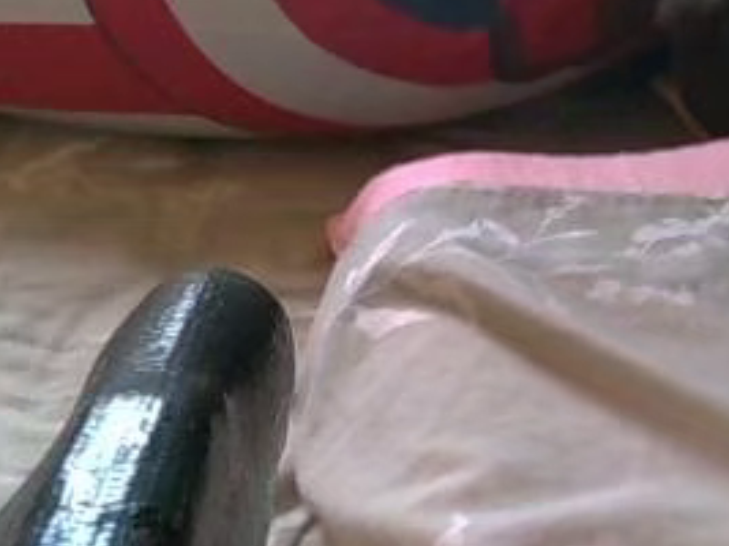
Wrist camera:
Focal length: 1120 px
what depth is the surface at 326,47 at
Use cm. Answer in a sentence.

The range from the camera to the surface at 326,47 is 70.5cm.

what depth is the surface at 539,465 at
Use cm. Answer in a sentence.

The range from the camera to the surface at 539,465 is 42.1cm.

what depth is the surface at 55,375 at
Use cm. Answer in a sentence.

The range from the camera to the surface at 55,375 is 61.8cm.

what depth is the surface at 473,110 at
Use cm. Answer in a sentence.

The range from the camera to the surface at 473,110 is 76.6cm.

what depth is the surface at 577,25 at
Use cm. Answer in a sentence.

The range from the camera to the surface at 577,25 is 72.5cm.

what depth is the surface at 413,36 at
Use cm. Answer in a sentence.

The range from the camera to the surface at 413,36 is 70.2cm.

